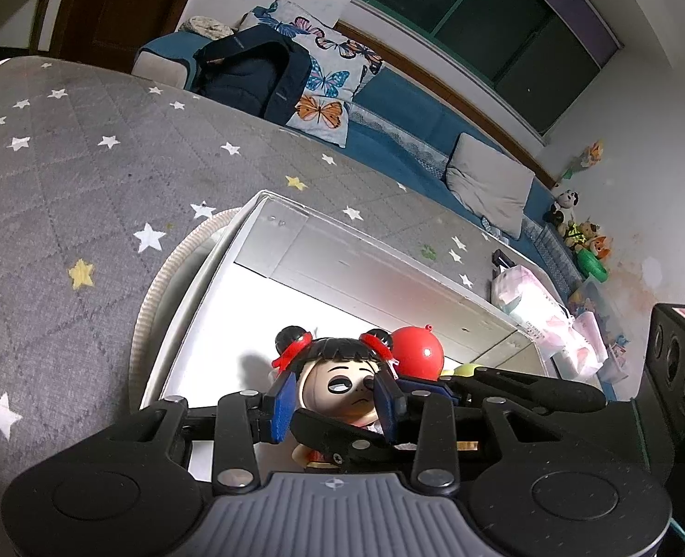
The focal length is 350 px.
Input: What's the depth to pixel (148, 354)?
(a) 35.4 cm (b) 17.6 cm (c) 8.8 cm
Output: b
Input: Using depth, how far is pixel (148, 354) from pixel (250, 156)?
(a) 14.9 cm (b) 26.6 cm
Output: b
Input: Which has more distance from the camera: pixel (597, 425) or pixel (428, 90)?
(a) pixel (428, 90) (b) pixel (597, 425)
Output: a
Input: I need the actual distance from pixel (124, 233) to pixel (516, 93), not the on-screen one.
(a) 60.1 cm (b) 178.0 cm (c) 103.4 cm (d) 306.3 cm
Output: d
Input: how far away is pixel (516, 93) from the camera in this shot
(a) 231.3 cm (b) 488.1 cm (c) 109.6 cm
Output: a
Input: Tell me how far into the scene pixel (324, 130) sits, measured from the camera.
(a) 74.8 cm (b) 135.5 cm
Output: b
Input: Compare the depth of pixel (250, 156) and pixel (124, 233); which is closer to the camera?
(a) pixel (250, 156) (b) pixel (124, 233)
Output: b
